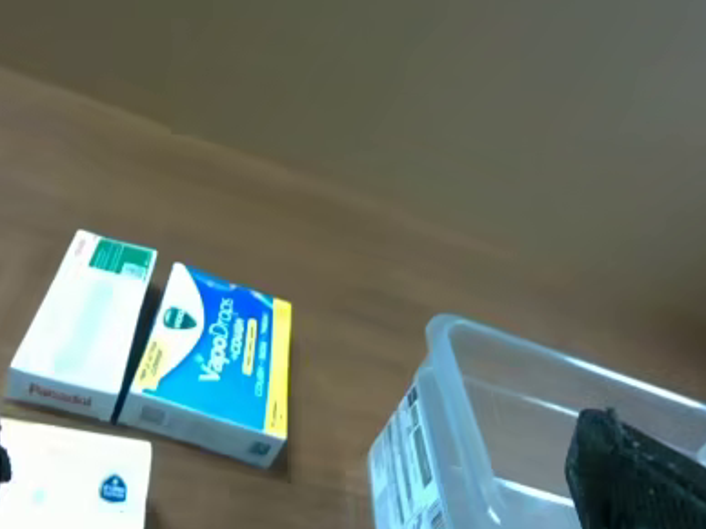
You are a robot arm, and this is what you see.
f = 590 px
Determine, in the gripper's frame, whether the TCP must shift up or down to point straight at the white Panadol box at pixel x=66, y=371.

down

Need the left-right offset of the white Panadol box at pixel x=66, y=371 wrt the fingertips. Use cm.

left: 10.1

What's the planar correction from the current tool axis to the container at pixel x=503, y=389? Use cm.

right: 11.4, down: 14.0

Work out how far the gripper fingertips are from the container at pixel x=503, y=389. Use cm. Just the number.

24.9

